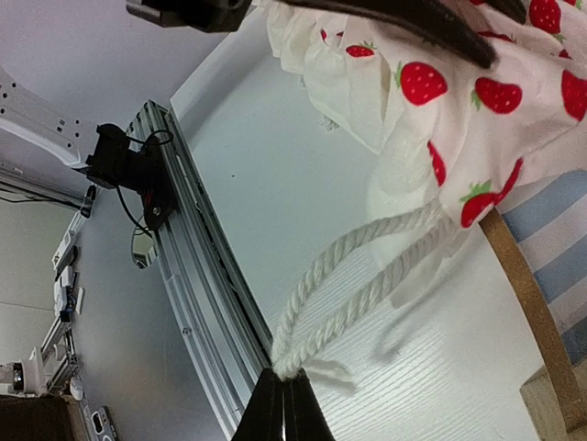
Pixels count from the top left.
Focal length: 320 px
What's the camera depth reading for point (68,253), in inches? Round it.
about 27 inches
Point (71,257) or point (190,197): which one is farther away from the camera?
point (71,257)
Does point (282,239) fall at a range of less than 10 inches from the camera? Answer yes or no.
no
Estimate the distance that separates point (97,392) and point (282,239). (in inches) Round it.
about 21 inches
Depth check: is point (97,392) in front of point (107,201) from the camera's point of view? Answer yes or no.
yes
